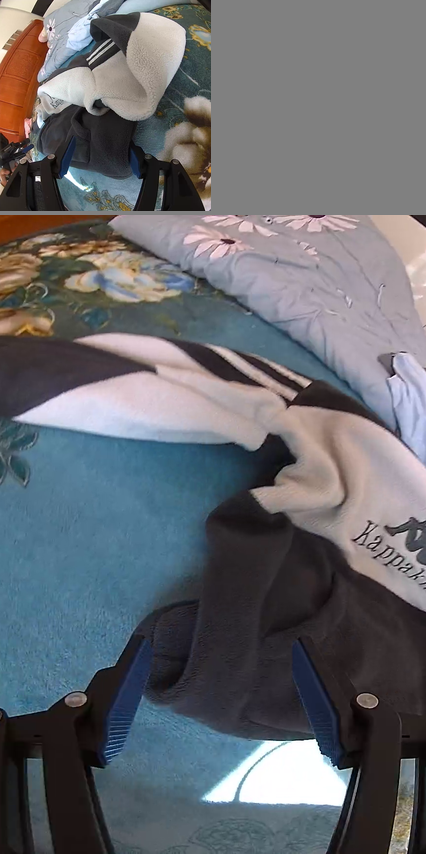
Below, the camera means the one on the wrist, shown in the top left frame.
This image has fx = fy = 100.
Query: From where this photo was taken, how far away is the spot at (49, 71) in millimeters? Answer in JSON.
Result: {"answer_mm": 554}
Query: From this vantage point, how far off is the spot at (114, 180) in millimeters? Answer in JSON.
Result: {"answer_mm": 123}
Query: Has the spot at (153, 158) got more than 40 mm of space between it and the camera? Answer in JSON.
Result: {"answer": true}
